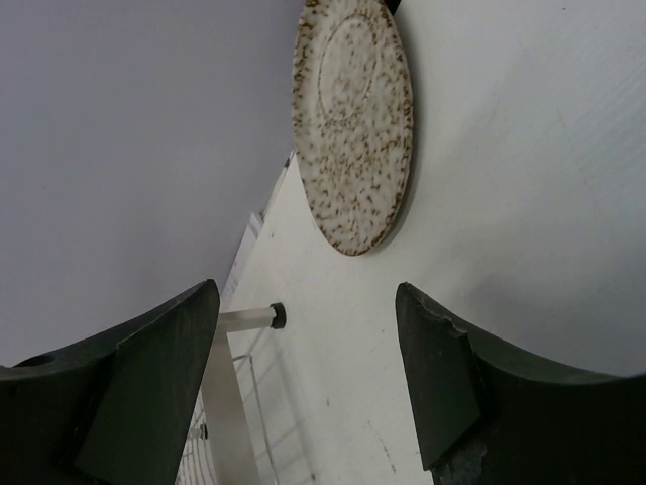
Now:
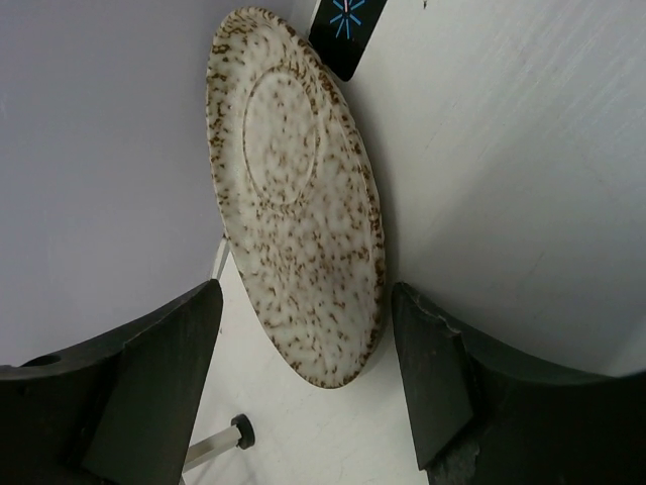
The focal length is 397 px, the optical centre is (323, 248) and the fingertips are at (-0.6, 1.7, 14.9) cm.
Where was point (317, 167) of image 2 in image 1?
[371, 84]
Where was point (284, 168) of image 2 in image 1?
[347, 91]
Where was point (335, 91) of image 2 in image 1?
[389, 18]
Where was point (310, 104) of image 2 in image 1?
[372, 38]
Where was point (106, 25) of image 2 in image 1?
out of view
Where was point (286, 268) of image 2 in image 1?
[339, 171]
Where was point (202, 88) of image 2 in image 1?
[291, 30]
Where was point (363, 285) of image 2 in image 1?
[394, 165]
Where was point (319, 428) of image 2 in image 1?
[339, 293]
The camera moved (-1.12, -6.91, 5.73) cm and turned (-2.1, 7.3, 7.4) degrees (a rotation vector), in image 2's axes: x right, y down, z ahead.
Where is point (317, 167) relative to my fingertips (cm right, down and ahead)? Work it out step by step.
In image 1: (371, 84)
Lens distortion: small
Corrected for the turn = (371, 84) rotated by (2.1, -7.3, -7.4) degrees = (298, 66)
Disparity in y = 66 - 167 = -101 px
Pixels from centre = 66 - 248 = -182 px
Depth = (focal length × move down - pixels from centre × move ahead) / disparity = (397 × (-6.91) - (-182) × 5.73) / (-101) = (-2743.27 - (-1042.86)) / (-101) = -1700.41 / (-101) = 16.8 cm
Right of the camera = (x - centre x) × depth / focal length = (317 - 323) × 16.8 / 397 = -0.3 cm
Down from the camera = (y - centre y) × depth / focal length = (167 - 248) × 16.8 / 397 = -3.4 cm
From the fingertips = (right, down, depth) - fingertips = (-0.3, -3.4, 16.8) - (-0.6, 1.7, 14.9) = (0.3, -5.1, 1.9) cm
Between the fingers? no
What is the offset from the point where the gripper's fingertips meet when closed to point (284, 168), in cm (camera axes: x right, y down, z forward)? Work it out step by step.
In image 1: (347, 91)
Lens distortion: small
Corrected for the turn = (347, 91) rotated by (2.1, -7.3, -7.4) degrees = (275, 75)
Disparity in y = 75 - 168 = -93 px
Pixels from centre = 75 - 248 = -173 px
Depth = (focal length × move down - pixels from centre × move ahead) / disparity = (397 × (-6.91) - (-173) × 5.73) / (-93) = (-2743.27 - (-991.29)) / (-93) = -1751.98 / (-93) = 18.8 cm
Right of the camera = (x - centre x) × depth / focal length = (284 - 323) × 18.8 / 397 = -1.8 cm
Down from the camera = (y - centre y) × depth / focal length = (168 - 248) × 18.8 / 397 = -3.8 cm
From the fingertips = (right, down, depth) - fingertips = (-1.8, -3.8, 18.8) - (-0.6, 1.7, 14.9) = (-1.2, -5.5, 3.9) cm
Between the fingers? no
